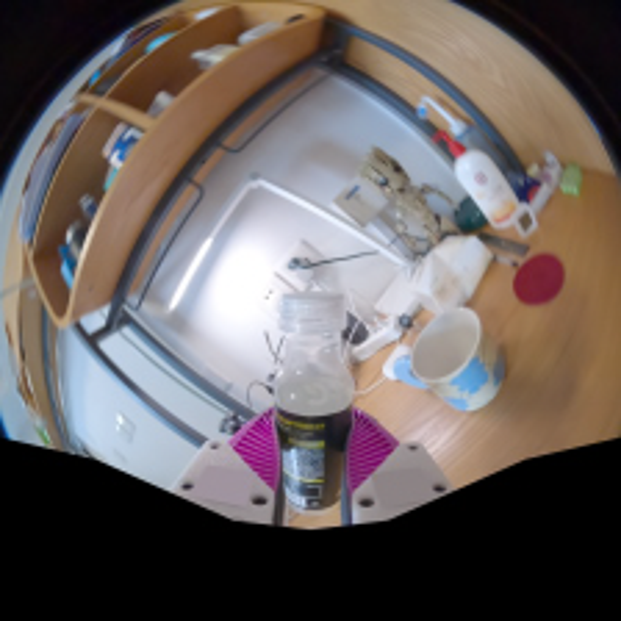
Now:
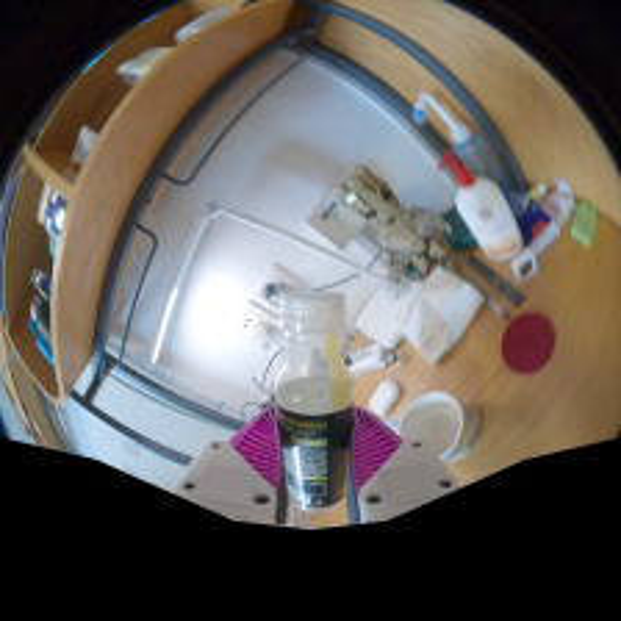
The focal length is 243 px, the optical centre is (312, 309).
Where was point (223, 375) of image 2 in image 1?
[236, 350]
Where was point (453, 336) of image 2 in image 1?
[466, 291]
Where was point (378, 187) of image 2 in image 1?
[389, 161]
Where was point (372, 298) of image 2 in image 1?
[391, 282]
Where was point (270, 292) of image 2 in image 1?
[295, 265]
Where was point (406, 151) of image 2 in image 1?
[420, 154]
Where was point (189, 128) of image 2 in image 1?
[243, 113]
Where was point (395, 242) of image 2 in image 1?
[408, 214]
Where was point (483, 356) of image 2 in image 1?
[497, 301]
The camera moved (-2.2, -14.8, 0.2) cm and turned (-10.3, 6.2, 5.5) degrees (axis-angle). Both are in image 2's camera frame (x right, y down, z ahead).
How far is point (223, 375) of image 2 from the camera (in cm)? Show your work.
Same point in image 1: (236, 350)
Lens distortion: too large to triangulate
Estimated depth ≈ 57.5 cm
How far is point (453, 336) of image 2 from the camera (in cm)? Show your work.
Same point in image 1: (466, 291)
Lens distortion: too large to triangulate
Estimated depth ≈ 32.6 cm
